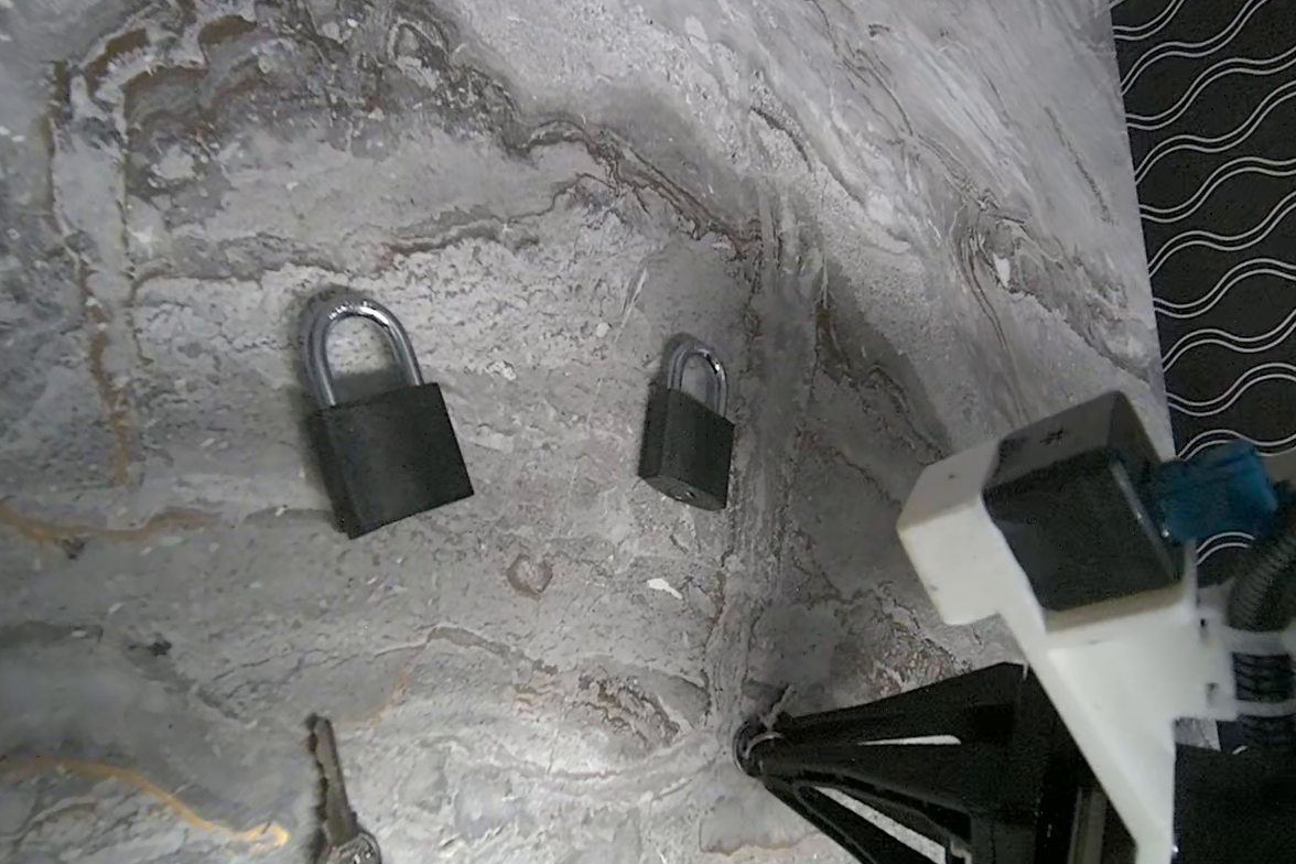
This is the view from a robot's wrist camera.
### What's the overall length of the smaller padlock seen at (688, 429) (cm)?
~5.5 centimetres

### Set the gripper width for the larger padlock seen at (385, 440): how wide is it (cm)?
~3.1 centimetres

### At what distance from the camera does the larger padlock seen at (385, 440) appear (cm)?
~17.2 centimetres

